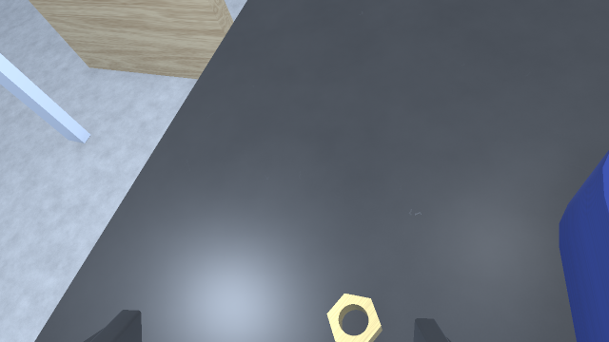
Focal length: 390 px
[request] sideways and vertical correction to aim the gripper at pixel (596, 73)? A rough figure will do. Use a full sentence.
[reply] For a straight-on approach to pixel (596, 73), shift the end effector 22 cm to the right and 12 cm up.
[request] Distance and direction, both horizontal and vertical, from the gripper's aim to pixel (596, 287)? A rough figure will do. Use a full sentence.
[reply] The lateral and vertical move bringing the gripper in line with pixel (596, 287) is 14 cm to the right and 1 cm up.
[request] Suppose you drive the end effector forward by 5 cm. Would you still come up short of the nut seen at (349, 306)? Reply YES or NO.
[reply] YES
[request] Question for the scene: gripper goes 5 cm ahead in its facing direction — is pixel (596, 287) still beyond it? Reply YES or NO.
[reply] NO
